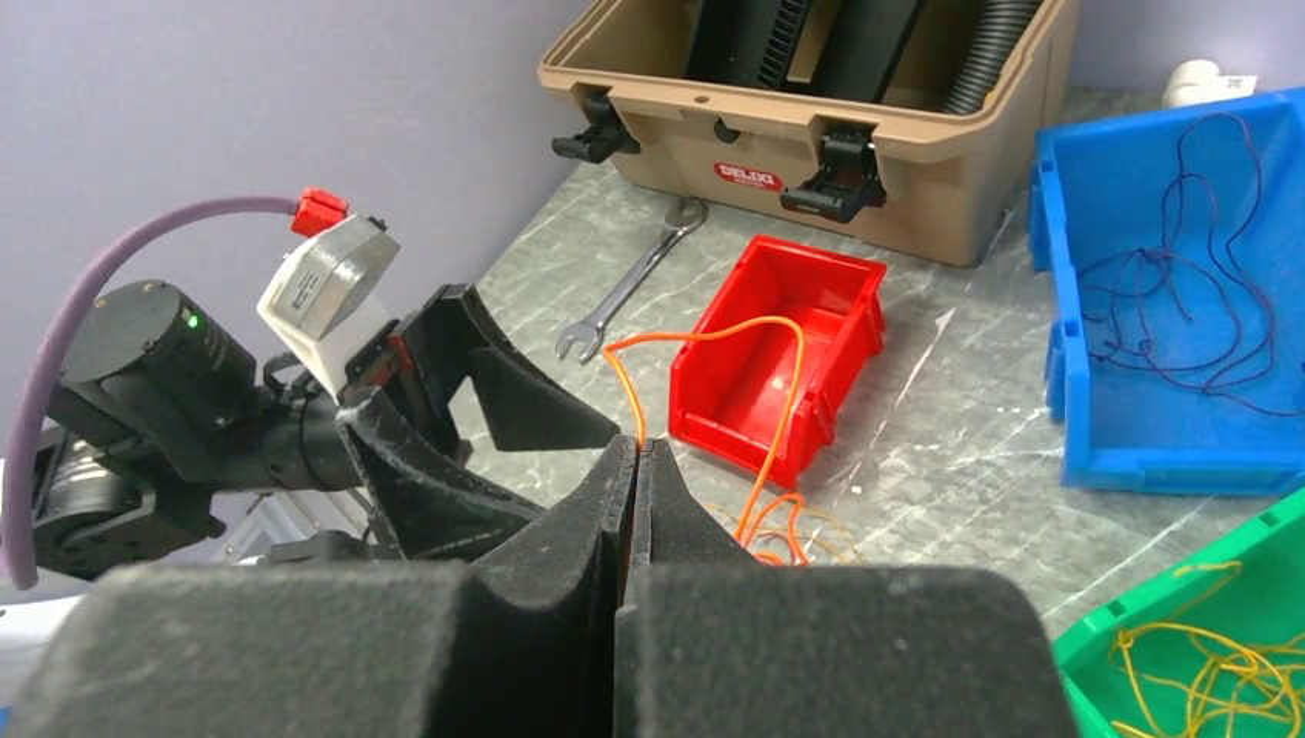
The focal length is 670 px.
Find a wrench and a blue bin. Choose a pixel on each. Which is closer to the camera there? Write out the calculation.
Wrench: pixel (687, 214), depth ≈ 72.5 cm
Blue bin: pixel (1144, 454), depth ≈ 39.2 cm
Depths: 39.2 < 72.5
Closer: blue bin
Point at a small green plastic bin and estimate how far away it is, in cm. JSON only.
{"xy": [1253, 611], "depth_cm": 37.8}
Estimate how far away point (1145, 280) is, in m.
0.500
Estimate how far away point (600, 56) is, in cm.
69.8
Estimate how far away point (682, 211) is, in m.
0.730
